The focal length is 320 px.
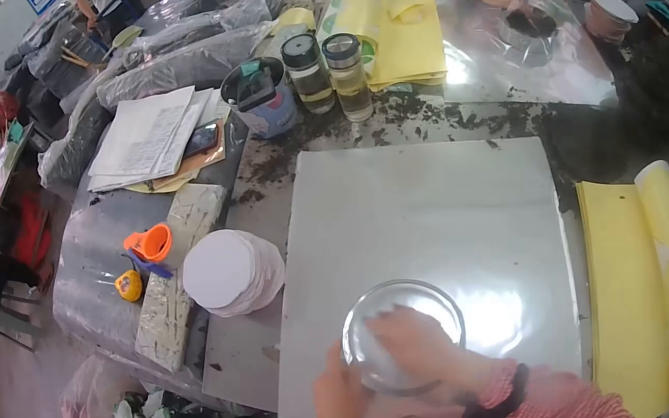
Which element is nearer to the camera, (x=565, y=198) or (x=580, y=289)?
(x=580, y=289)

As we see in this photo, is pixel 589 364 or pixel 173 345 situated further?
pixel 173 345

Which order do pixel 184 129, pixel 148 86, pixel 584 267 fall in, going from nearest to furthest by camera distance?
pixel 584 267, pixel 184 129, pixel 148 86

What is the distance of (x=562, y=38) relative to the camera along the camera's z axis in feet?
1.960

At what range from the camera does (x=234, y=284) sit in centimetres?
49.3

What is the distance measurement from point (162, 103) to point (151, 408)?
1.150 m

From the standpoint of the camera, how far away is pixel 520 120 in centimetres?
58.7

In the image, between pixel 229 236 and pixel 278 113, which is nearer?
pixel 229 236

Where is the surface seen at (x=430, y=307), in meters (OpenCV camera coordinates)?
(0.147, 0.156, 0.468)

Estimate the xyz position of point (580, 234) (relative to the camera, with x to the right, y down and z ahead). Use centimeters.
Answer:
(44.3, 5.6, 45.3)

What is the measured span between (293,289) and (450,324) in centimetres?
26.9

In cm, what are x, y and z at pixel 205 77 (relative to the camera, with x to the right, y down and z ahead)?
(-38.4, -37.4, 82.2)

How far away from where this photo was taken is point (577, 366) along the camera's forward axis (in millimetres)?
362

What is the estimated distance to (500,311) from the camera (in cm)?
43.9

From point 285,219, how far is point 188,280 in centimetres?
22.1

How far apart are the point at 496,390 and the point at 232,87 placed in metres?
0.743

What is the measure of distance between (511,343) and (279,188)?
0.519 meters

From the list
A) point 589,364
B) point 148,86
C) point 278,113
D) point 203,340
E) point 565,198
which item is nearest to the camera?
point 589,364

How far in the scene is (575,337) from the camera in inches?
15.16

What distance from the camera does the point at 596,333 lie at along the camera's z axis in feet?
1.207

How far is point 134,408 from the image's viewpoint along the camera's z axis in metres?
1.101

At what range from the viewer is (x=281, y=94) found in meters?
0.625

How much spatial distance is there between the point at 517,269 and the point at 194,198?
64.1 centimetres
